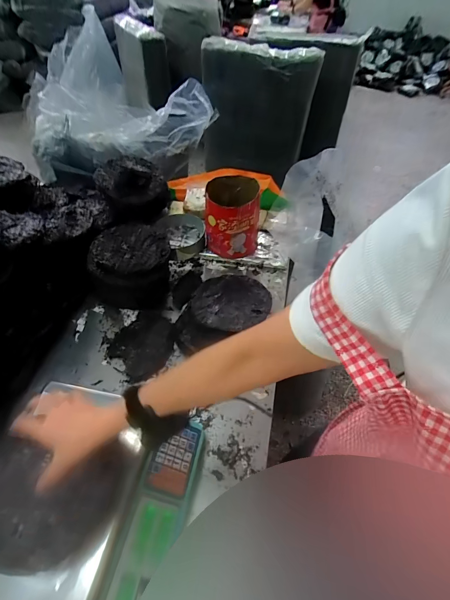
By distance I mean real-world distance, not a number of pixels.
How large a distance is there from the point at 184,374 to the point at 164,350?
381 mm

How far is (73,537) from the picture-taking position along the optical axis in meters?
0.443

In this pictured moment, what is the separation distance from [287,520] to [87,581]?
0.311m

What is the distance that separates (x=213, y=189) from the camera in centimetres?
94.2

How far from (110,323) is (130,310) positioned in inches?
2.44

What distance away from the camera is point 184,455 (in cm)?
57.1

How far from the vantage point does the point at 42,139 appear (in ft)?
3.673

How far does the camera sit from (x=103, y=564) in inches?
17.47

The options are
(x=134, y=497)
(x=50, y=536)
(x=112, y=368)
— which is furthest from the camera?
(x=112, y=368)

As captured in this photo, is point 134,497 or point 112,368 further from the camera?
point 112,368

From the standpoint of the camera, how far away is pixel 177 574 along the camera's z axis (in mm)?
501

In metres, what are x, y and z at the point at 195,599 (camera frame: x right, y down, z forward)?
(-0.045, 0.460, 0.482)

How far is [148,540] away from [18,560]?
0.178m

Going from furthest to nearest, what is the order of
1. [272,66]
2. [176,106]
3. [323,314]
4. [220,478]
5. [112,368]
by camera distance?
[272,66]
[176,106]
[112,368]
[220,478]
[323,314]

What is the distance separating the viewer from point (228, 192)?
950mm

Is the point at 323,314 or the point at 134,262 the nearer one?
the point at 323,314

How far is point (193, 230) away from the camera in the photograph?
1034mm

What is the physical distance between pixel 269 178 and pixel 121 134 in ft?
2.519

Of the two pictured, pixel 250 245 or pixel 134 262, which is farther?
pixel 250 245

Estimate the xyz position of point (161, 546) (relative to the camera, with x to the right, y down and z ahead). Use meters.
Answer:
(-0.101, 0.395, 0.503)

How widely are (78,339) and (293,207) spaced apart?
2.558 ft

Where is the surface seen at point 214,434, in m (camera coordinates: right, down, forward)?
(-0.022, 0.273, 0.638)

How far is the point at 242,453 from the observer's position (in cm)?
62.1
